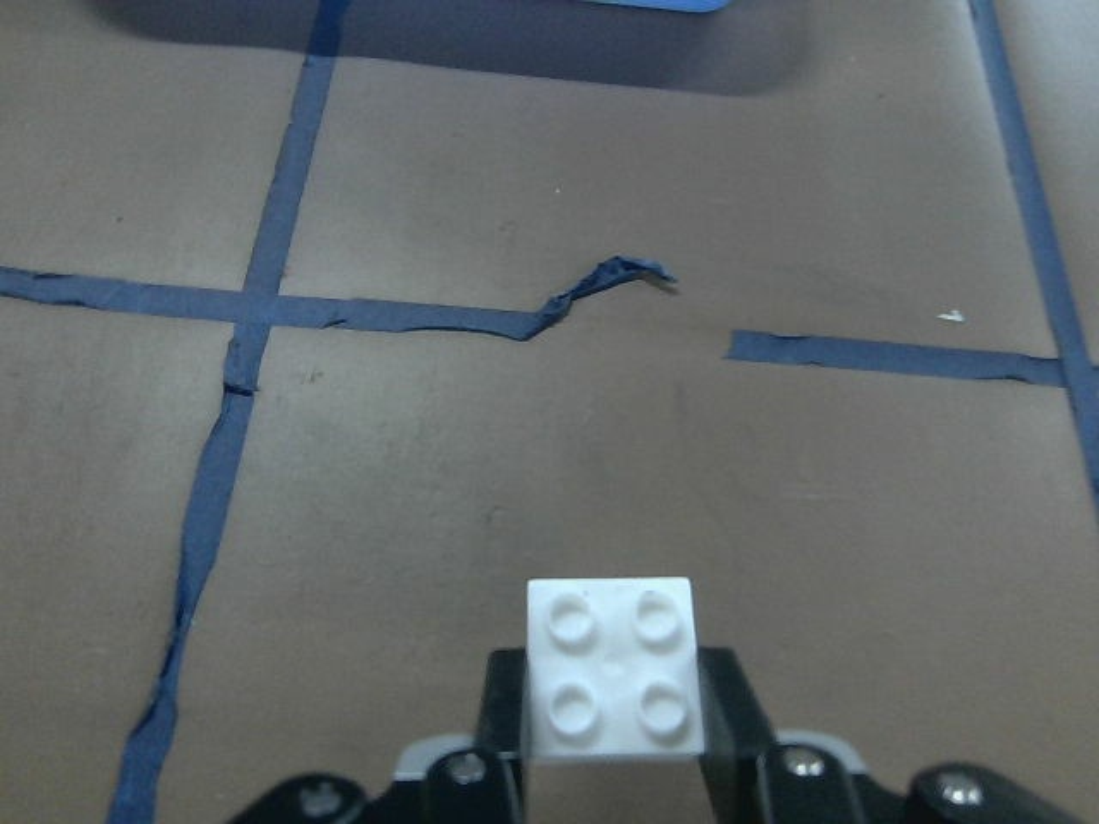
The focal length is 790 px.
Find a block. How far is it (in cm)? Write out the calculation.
Position in the image: (612, 660)
Opposite edges: (615, 579), (615, 757)
Size in the image = 757 - 579 = 178 px
True size ≈ 3.1 cm
Depth = focal length * true size / size in the image = 790 * 3.1 / 178 = 13.8 cm
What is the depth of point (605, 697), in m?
0.141
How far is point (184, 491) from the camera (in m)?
0.202
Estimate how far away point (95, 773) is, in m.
0.173
